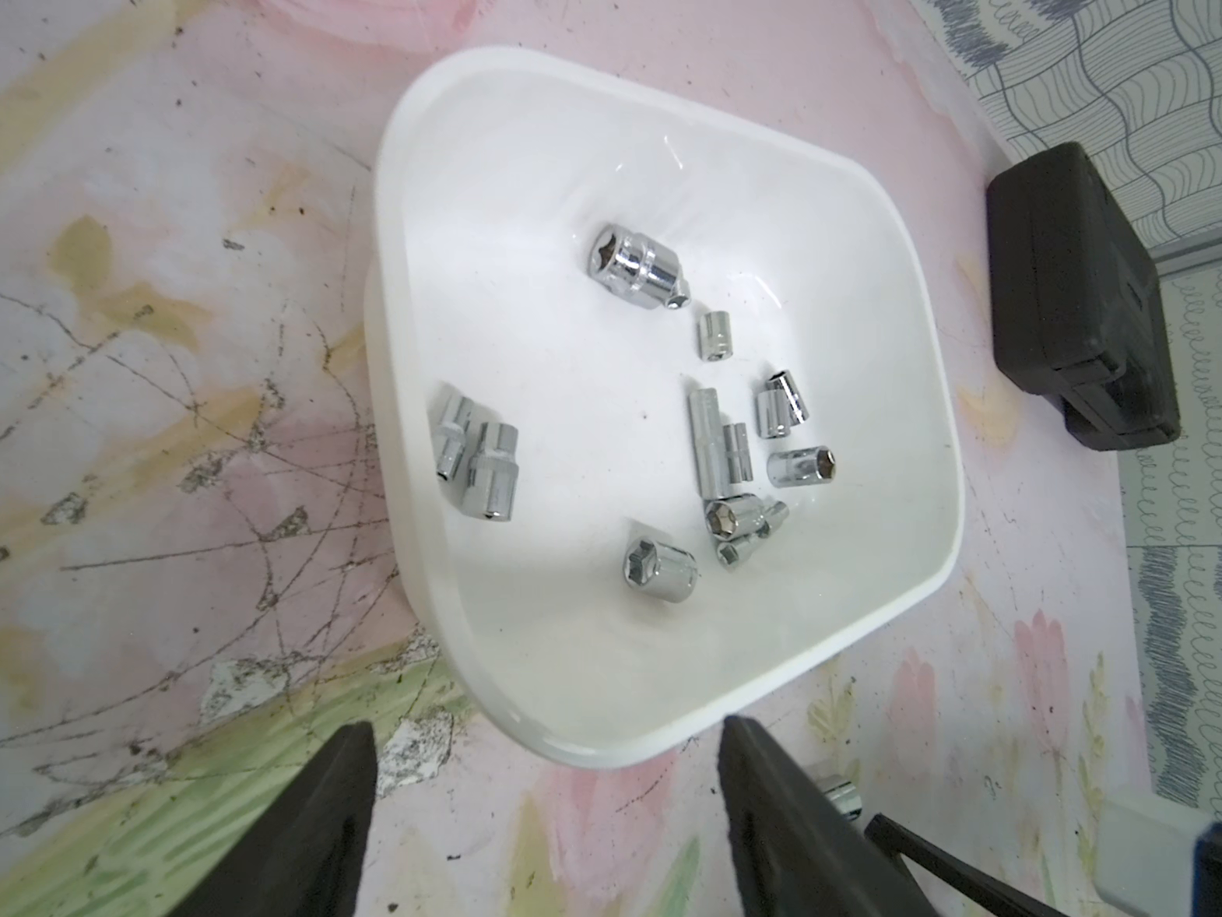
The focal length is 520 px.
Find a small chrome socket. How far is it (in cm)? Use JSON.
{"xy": [632, 264], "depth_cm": 20.7}
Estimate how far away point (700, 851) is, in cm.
20.9
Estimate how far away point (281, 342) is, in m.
0.16
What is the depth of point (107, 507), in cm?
13.1
